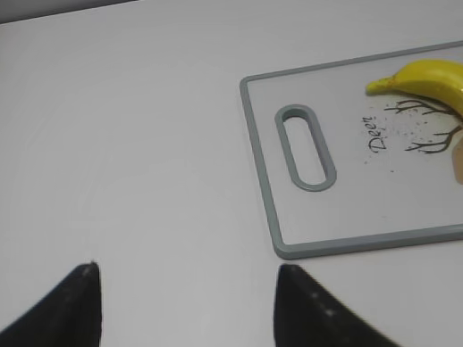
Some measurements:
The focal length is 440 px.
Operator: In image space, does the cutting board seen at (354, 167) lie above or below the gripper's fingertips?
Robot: In the image, the cutting board seen at (354, 167) is above the gripper's fingertips.
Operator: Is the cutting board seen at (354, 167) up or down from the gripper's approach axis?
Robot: For pointing at the cutting board seen at (354, 167), the required vertical shift in the gripper frame is down.
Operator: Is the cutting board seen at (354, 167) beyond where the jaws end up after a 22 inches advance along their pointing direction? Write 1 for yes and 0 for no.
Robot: 0
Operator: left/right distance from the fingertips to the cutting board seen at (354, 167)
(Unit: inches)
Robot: Roughly 6.1 inches right for the cutting board seen at (354, 167).
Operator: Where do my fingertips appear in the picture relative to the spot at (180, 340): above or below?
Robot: In the picture, the fingertips are above the spot at (180, 340).
